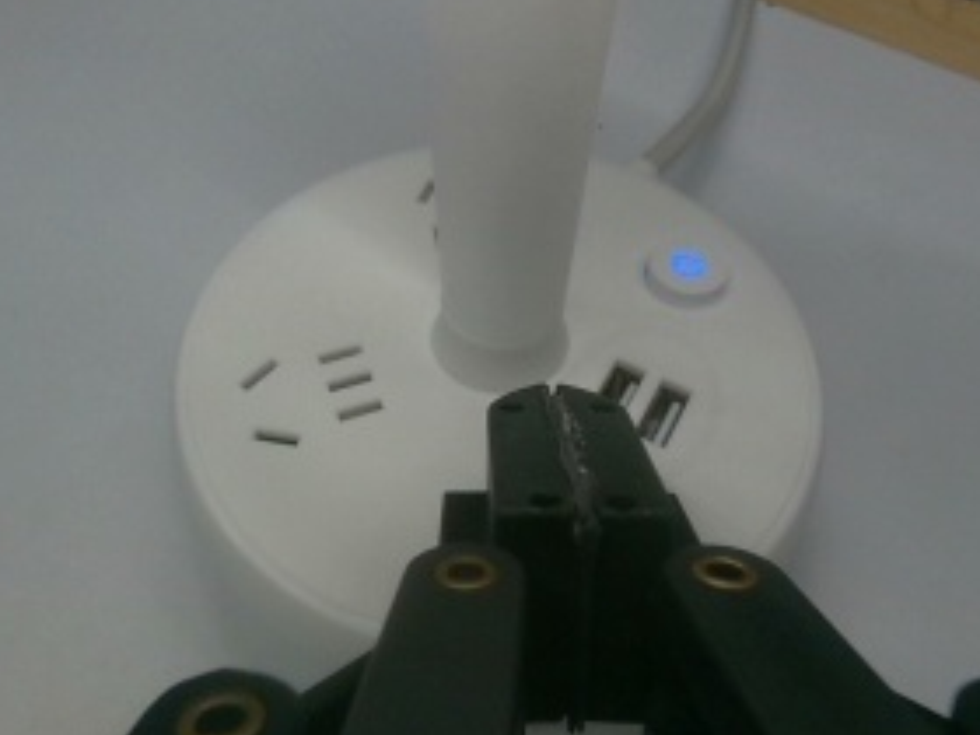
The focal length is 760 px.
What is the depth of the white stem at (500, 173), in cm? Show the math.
Actual size ≈ 2.0 cm
Endpoints: (435, 173), (586, 173)
Size in the image = 586 − 435 = 151 px
Depth = focal length × actual size / size in the image = 760 × 2.0 / 151 = 10.1 cm
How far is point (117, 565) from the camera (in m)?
0.143
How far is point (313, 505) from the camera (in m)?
0.118
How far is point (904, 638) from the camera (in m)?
0.139
